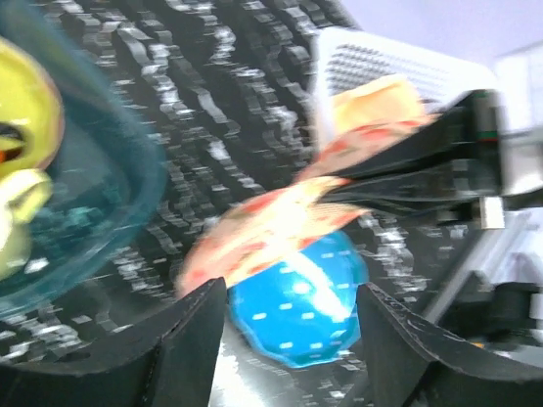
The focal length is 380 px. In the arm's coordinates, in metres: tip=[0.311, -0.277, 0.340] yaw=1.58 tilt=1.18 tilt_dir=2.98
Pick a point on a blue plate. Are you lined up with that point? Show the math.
Blue plate: at (294, 310)
Where the gripper would land if lowered vertically: (179, 325)
Error right in the image: about 0.144 m
Error up in the image: about 0.025 m
Image right, in the arm's axes = (cos(yaw), sin(yaw)) = (cos(1.58), sin(1.58)) = (-0.009, 1.000)
Image up, in the arm's axes = (-sin(yaw), cos(yaw)) = (-1.000, -0.009)
Move = error right * image right + error up * image up = 0.144 * (-0.009, 1.000) + 0.025 * (-1.000, -0.009) = (-0.026, 0.144) m
New position = tip + move = (0.311, -0.277) + (-0.026, 0.144) = (0.285, -0.133) m
Length of the move = sqrt((-0.026)^2 + 0.144^2) = 0.146 m
Lined up (within 0.02 m)? 0.146 >= 0.02, so no
